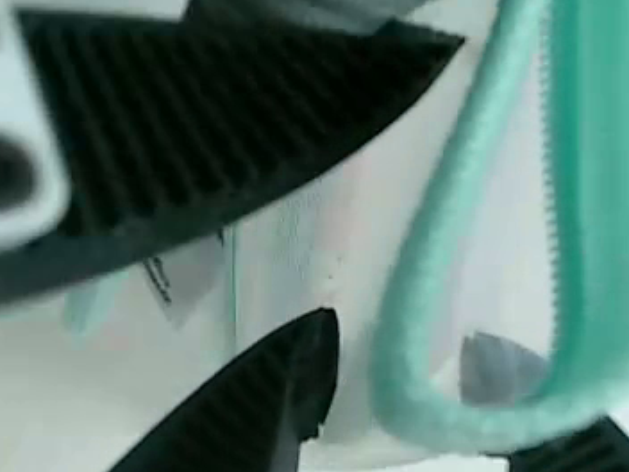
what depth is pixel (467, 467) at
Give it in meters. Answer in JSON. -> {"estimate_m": 0.286}
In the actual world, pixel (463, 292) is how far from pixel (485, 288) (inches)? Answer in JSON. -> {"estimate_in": 0.4}
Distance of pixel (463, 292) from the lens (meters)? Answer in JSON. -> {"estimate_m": 0.300}
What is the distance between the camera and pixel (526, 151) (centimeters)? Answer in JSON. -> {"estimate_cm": 32.6}
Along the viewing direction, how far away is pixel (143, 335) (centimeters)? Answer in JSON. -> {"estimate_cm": 26.4}
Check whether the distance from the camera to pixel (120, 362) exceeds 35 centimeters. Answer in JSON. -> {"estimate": false}
